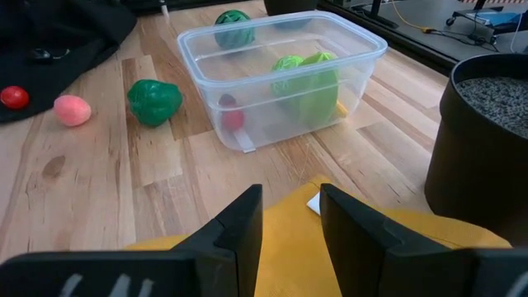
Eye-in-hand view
In the image, the sideways direction away from the red tomato seen at [13, 95] for the gripper is right.
The position of the green ball seen at [232, 40], relative to the red tomato seen at [13, 95] in the camera's left/right, up/down and forward/back directions, is 24.6 centimeters right, 5.7 centimeters up and 1.0 centimeters back.
